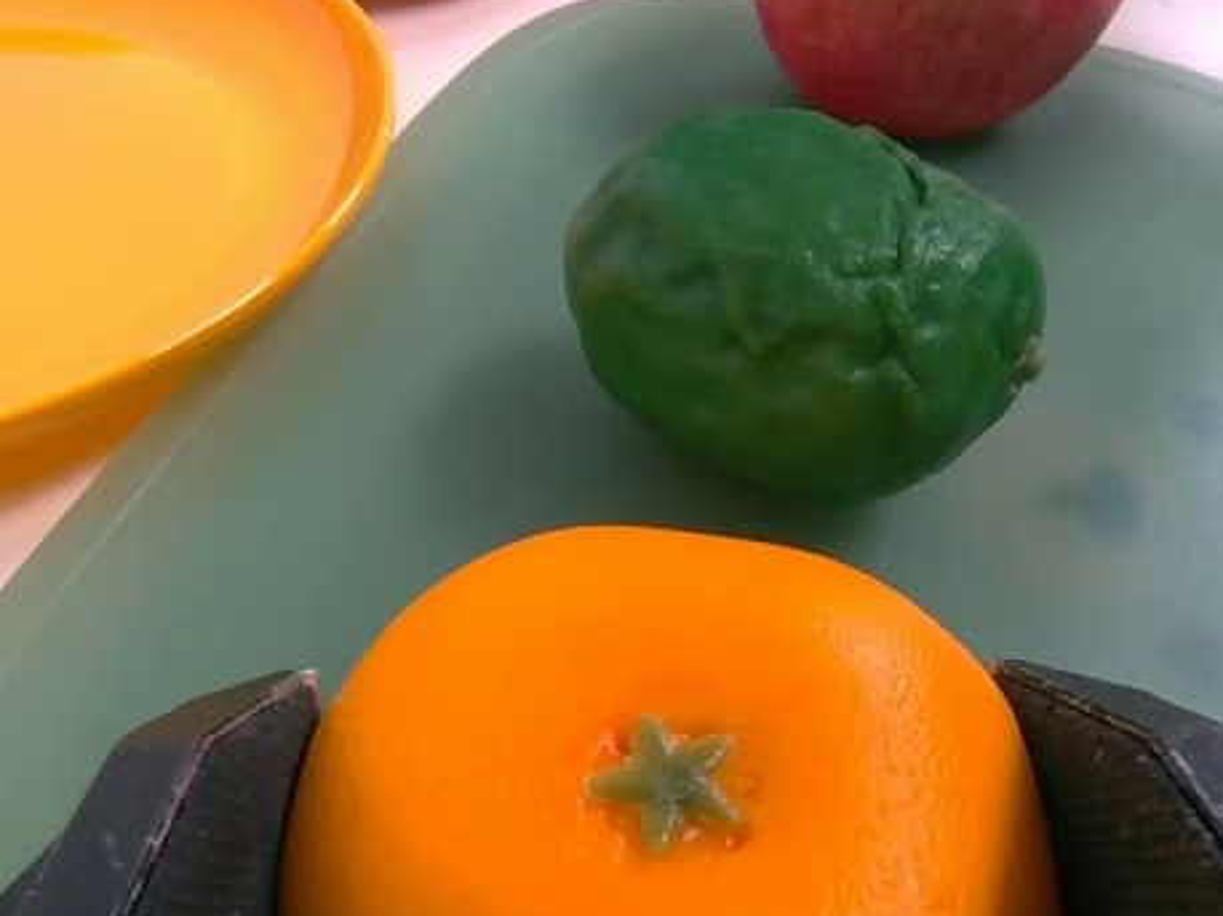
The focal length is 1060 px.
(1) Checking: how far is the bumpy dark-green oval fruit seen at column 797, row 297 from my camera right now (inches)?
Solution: Roughly 5.2 in.
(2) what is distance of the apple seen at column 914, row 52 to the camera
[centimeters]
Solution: It's about 20.1 cm away.
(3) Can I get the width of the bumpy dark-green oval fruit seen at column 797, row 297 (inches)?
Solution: That'd be about 2.5 in.
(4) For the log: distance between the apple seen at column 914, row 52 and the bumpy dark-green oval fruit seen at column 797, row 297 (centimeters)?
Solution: About 10.5 cm, straight-line.
